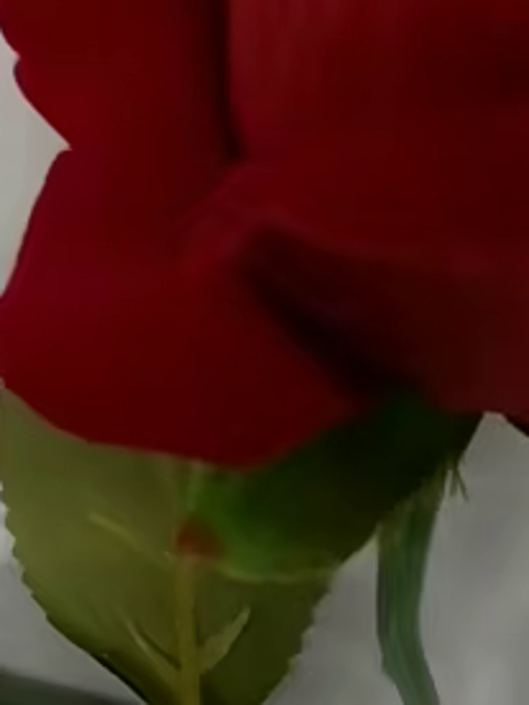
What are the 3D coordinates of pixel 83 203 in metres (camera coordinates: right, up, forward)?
(-0.012, 0.010, 0.064)

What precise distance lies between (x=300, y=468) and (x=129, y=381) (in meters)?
0.016

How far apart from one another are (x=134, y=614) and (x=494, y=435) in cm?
4.9

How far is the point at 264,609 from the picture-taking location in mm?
133

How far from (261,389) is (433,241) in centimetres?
1.6

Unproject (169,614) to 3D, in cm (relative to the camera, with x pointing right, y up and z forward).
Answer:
(-1.2, -3.2, 13.0)

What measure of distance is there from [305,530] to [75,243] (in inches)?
0.98

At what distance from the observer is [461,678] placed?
0.460 ft

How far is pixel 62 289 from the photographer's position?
2.33 inches

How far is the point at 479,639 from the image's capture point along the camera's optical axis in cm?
13.8

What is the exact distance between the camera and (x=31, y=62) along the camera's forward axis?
0.071 meters

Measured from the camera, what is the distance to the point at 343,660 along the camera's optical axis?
13.8 centimetres

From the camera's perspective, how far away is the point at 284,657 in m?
0.136

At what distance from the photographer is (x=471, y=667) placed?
140 mm

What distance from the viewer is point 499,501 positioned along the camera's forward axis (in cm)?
13.1

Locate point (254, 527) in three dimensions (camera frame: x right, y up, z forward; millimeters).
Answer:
(-1, -11, 67)
